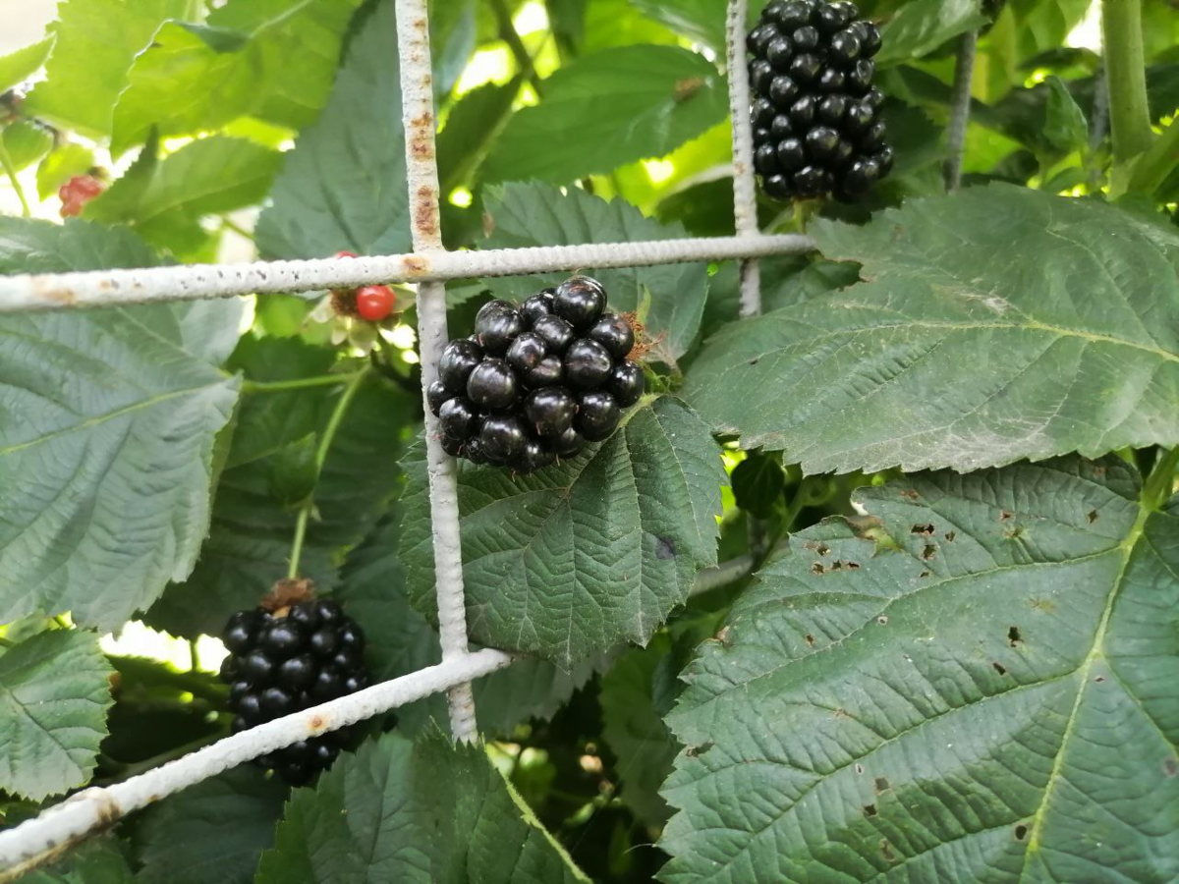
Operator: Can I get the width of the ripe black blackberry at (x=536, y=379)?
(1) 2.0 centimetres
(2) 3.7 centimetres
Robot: 1
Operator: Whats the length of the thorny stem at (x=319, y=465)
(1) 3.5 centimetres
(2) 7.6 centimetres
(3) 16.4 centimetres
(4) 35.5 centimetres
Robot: 1
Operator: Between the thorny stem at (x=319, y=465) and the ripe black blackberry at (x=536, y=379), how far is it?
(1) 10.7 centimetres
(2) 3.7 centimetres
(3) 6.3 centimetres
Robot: 3
